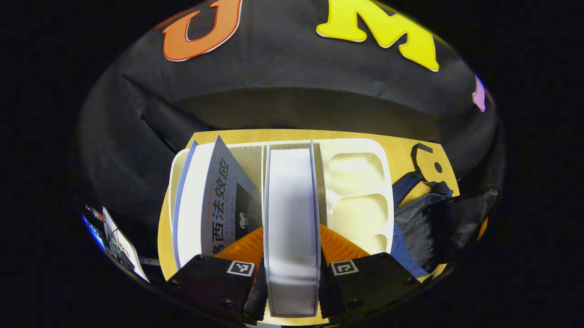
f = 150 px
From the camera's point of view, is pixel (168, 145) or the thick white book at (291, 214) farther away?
pixel (168, 145)
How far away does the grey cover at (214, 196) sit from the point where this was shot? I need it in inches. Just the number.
4.3
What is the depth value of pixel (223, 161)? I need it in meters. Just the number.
0.136
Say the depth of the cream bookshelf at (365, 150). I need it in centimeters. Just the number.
18.4
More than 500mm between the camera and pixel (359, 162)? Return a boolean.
False
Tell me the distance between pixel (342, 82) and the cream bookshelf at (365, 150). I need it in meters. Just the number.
0.222
